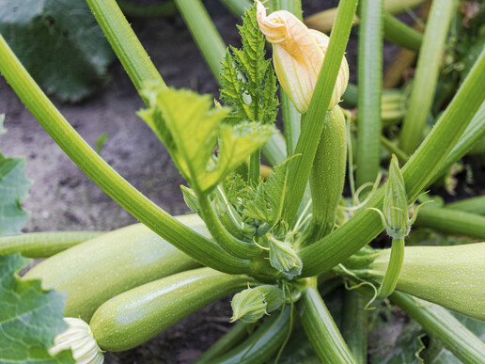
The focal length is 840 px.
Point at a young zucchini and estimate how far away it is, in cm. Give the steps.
Position in the image: (112, 265)
Edge pixels: (25, 278), (206, 233)
Apparent size = √((206 − 25)² + (278 − 233)²) = 187 px
Real size ≈ 15.1 cm
Distance = focal length × real size / apparent size = 840 × 15.1 / 187 = 67.8 cm
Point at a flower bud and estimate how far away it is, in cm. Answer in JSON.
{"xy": [79, 350], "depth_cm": 59.4}
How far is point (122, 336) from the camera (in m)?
0.625
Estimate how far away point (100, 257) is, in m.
0.687
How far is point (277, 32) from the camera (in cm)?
55.2
